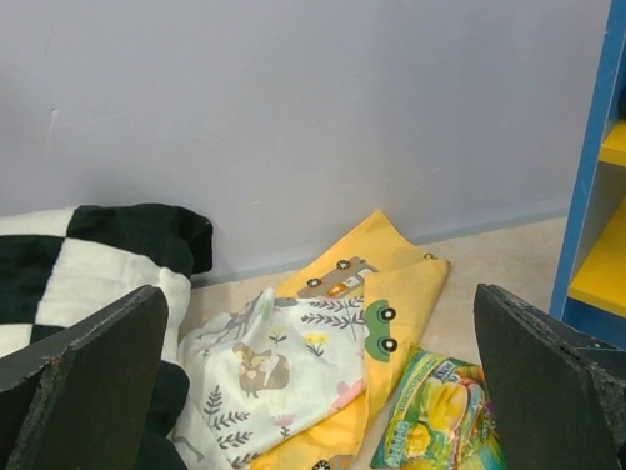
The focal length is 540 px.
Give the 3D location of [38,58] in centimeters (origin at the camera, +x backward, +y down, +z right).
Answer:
(-56.0, -18.4, -28.7)

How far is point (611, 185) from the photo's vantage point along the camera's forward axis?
44.7 cm

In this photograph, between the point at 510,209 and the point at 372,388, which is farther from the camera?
the point at 510,209

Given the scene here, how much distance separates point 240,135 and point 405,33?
0.225 m

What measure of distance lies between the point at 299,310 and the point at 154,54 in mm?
330

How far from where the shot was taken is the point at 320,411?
1.731 ft

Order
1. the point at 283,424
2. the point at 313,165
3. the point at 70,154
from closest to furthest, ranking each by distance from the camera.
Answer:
the point at 283,424 < the point at 70,154 < the point at 313,165

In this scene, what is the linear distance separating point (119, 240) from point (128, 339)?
1.587 feet

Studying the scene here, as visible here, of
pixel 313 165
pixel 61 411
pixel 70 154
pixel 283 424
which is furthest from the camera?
pixel 313 165

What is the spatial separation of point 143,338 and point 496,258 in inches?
24.94

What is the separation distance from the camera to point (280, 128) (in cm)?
65.0

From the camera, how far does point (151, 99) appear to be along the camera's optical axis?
605mm

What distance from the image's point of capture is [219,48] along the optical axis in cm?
58.5

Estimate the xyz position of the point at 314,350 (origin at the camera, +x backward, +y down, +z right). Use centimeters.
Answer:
(-59.1, 12.6, 0.1)

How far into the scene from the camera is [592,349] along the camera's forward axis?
0.317 ft

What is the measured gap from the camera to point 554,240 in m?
0.711

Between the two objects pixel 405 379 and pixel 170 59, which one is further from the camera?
pixel 170 59

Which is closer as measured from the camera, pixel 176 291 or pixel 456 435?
pixel 456 435

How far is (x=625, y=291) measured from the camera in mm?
434

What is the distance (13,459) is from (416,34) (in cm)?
61.8

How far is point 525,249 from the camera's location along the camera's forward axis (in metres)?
0.703

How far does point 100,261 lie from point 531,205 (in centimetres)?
58.7

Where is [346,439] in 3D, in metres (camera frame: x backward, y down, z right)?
(-0.514, 0.194, 0.032)
